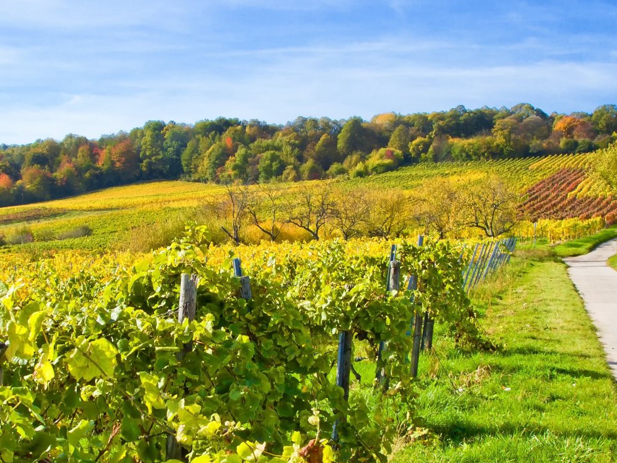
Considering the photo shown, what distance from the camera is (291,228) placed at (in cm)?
4887

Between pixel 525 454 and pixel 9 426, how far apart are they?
419 cm

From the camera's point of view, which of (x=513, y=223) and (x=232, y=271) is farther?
(x=513, y=223)

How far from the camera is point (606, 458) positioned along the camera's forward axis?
4777 mm

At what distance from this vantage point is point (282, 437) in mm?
3171

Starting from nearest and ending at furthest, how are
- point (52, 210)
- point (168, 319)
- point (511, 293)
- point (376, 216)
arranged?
1. point (168, 319)
2. point (511, 293)
3. point (376, 216)
4. point (52, 210)

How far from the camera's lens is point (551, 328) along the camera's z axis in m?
10.6

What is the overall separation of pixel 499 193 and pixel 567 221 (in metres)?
7.91

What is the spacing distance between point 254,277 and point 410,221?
45479 mm

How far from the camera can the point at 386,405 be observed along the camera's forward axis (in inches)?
244

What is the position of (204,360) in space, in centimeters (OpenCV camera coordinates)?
(-48, 59, 294)

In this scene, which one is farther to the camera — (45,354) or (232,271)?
(232,271)

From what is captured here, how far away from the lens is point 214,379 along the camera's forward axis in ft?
9.94

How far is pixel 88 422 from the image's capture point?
191 cm

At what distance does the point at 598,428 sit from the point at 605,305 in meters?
9.73

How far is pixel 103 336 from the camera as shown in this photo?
2902 millimetres

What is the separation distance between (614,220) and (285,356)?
65627 millimetres

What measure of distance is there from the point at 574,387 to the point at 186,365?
17.7 ft

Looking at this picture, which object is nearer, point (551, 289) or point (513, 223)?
point (551, 289)

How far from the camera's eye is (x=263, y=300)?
12.5ft

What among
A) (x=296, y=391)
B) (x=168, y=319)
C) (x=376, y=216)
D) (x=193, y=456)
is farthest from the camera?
(x=376, y=216)

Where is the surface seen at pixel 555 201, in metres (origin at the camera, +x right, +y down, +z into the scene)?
(26.63, -3.20, 65.48)

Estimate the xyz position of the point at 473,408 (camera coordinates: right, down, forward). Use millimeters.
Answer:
(1635, 1749, 6138)
